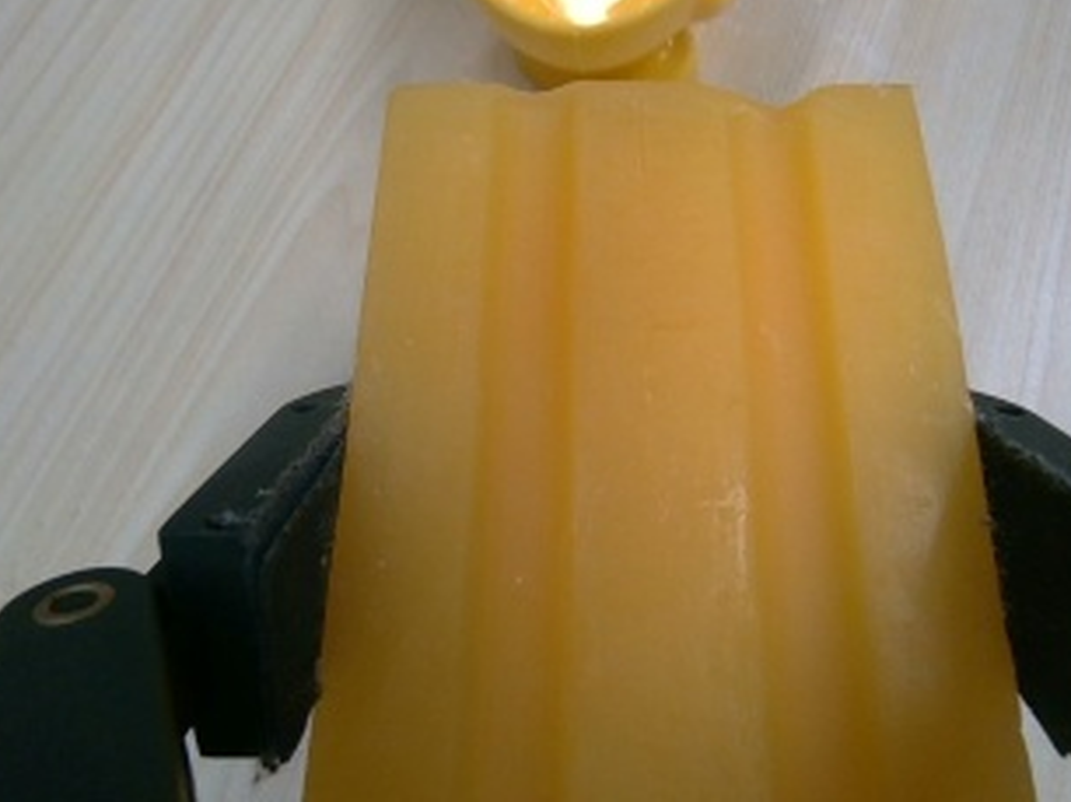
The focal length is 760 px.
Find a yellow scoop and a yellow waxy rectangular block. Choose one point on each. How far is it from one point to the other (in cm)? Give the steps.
Yellow scoop: at (589, 19), depth ≈ 14.0 cm
Yellow waxy rectangular block: at (666, 600), depth ≈ 7.4 cm
Gap in the image plane ≈ 8.9 cm
Depth gap = 14.0 - 7.4 = 6.6 cm
Total distance = √(gap in the image plane² + depth gap²) = √(8.9² + 6.6²) = 11.1 cm
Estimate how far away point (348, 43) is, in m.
0.21
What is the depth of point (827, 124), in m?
0.09
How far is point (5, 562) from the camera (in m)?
0.17
